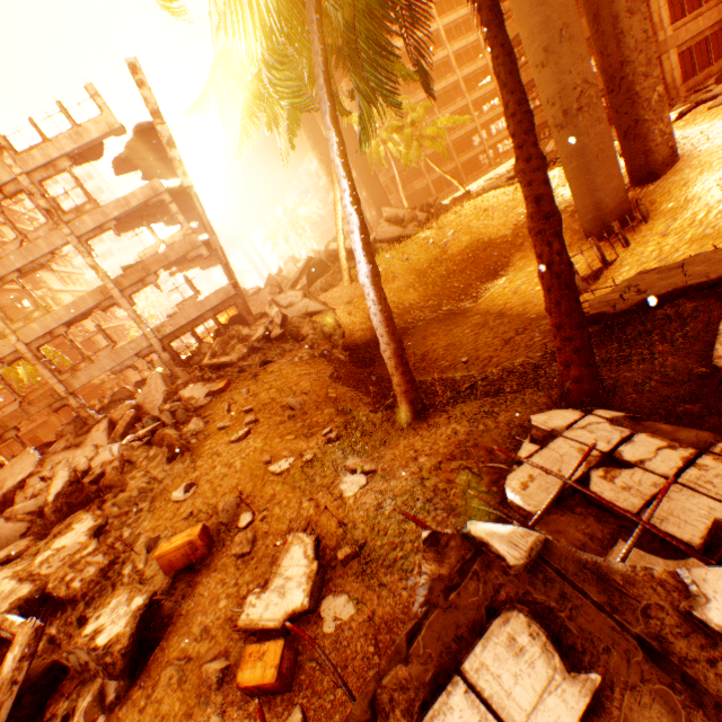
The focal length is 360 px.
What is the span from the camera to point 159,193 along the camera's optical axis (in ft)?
60.3

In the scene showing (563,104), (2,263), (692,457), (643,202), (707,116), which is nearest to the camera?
(692,457)

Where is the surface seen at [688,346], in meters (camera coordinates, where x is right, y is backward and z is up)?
(4.96, -5.46, 0.21)

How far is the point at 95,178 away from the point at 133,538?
98.0 metres

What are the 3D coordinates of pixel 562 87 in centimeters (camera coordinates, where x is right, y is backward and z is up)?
(670, -1201, 910)

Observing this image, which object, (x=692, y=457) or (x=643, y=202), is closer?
(x=692, y=457)

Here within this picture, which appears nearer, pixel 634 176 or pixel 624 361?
pixel 624 361

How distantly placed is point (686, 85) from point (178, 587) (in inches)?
1262

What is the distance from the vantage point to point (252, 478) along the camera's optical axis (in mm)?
6855

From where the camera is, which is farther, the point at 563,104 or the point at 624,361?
the point at 563,104

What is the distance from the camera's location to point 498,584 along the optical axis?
2.32m

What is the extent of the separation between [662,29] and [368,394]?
25960mm

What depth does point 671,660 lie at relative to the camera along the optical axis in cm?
196

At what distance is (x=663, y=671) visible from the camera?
6.36 feet

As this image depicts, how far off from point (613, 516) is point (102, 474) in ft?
38.1

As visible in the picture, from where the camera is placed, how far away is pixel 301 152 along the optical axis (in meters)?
53.2

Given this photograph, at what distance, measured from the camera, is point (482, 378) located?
888 centimetres

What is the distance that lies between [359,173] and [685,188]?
26.9 meters

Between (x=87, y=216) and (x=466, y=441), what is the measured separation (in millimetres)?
20999

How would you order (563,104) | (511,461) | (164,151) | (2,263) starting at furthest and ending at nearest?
(164,151) > (2,263) > (563,104) > (511,461)

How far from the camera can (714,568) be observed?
2090 millimetres

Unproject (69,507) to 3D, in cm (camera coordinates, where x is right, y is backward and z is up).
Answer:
(-703, -870, -352)

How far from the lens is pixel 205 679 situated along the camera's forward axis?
3.96m
